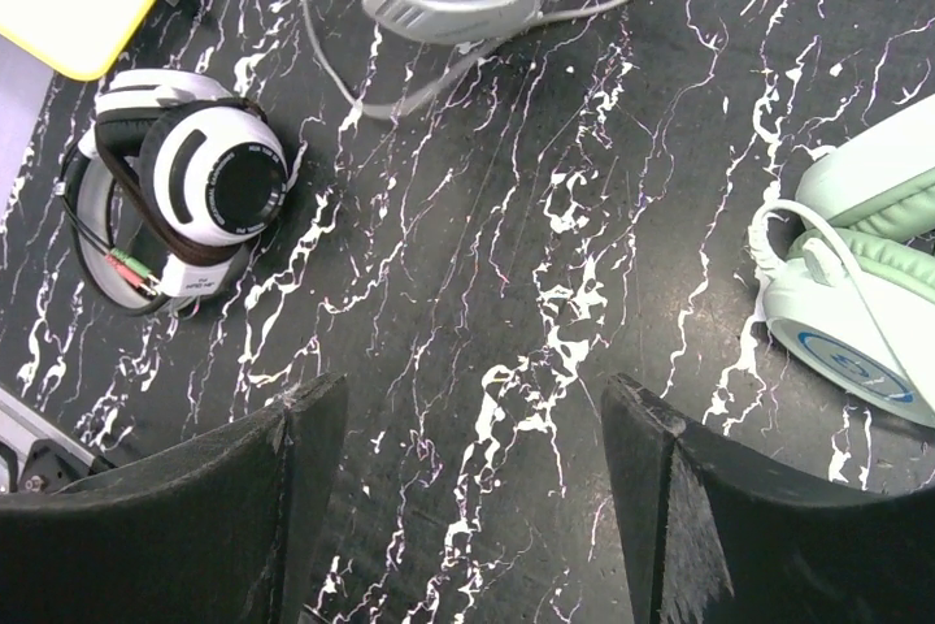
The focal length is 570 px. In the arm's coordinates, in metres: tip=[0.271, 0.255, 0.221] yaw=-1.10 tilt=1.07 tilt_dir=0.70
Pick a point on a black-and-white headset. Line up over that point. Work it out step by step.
Black-and-white headset: pixel (203, 187)
Where the gripper would land: (615, 395)
Error right in the image ≈ -0.245 m
Error up in the image ≈ 0.137 m
Image right, in the arm's axes = (cos(yaw), sin(yaw)) = (cos(-1.10), sin(-1.10)) = (0.454, -0.891)
Image up, in the arm's axes = (-sin(yaw), cos(yaw)) = (0.891, 0.454)
Move = error right × image right + error up × image up = -0.245 × (0.454, -0.891) + 0.137 × (0.891, 0.454) = (0.011, 0.280) m
Target = tip + move = (0.271, 0.255) + (0.011, 0.280) = (0.282, 0.535) m
Distance to move = √(0.011² + 0.280²) = 0.280 m
Lined up before moving (within 0.02 m)? 0.280 ≥ 0.02, so no
